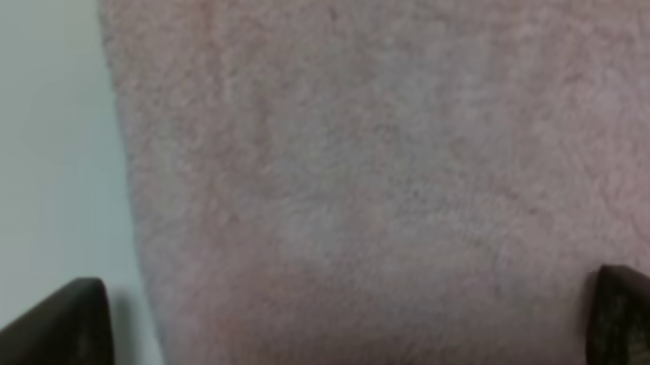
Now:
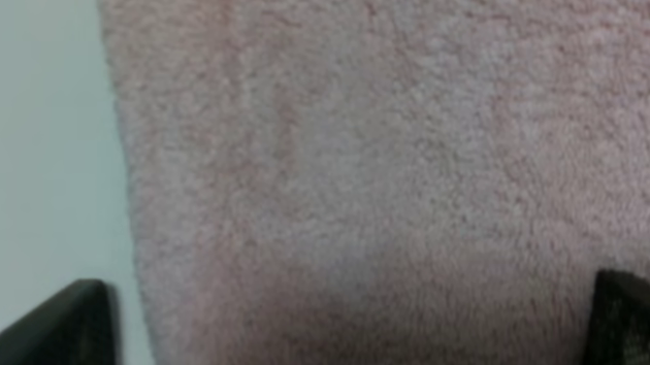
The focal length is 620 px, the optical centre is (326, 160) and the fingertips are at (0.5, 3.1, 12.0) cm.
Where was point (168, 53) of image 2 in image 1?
[159, 55]
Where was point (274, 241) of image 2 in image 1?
[255, 217]
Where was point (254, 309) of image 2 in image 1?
[239, 275]
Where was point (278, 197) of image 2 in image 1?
[257, 178]
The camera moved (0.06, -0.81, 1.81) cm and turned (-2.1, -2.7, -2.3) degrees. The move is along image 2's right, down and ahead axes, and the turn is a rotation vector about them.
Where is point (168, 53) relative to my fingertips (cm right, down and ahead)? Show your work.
Same point in image 1: (159, 55)
Lens distortion: small
Corrected for the turn = (159, 55) rotated by (2.1, 2.7, 2.3) degrees = (194, 27)
Shift in x = 194 - 168 = 26 px
Pixels from centre = 194 - 326 = -132 px
Depth = (focal length · move right - pixels from centre · move ahead) / shift = (620 · 0.06 - (-132) · 1.81) / 26 = (37.2 - (-238.92)) / 26 = 276.12 / 26 = 10.6 cm
Right of the camera = (x - centre x) · depth / focal length = (168 - 326) · 10.6 / 620 = -2.7 cm
Down from the camera = (y - centre y) · depth / focal length = (53 - 160) · 10.6 / 620 = -1.8 cm
Offset = (right, down, depth) - fingertips = (-2.7, -1.8, 10.6) - (0.5, 3.1, 12.0) = (-3.2, -4.9, -1.4) cm
If I closed now, would that point be between the fingertips? no
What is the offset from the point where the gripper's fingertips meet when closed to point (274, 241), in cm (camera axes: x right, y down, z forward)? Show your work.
Same point in image 1: (255, 217)
Lens distortion: small
Corrected for the turn = (255, 217) rotated by (2.1, 2.7, 2.3) degrees = (283, 192)
Shift in y = 192 - 241 = -49 px
Pixels from centre = 192 - 160 = 32 px
Depth = (focal length · move down - pixels from centre · move ahead) / shift = (620 · (-0.81) - 32 · 1.81) / (-49) = (-502.2 - 57.92) / (-49) = -560.12 / (-49) = 11.4 cm
Right of the camera = (x - centre x) · depth / focal length = (274 - 326) · 11.4 / 620 = -1.0 cm
Down from the camera = (y - centre y) · depth / focal length = (241 - 160) · 11.4 / 620 = 1.5 cm
Offset = (right, down, depth) - fingertips = (-1.0, 1.5, 11.4) - (0.5, 3.1, 12.0) = (-1.5, -1.6, -0.6) cm
If I closed now, would that point be between the fingertips? maybe
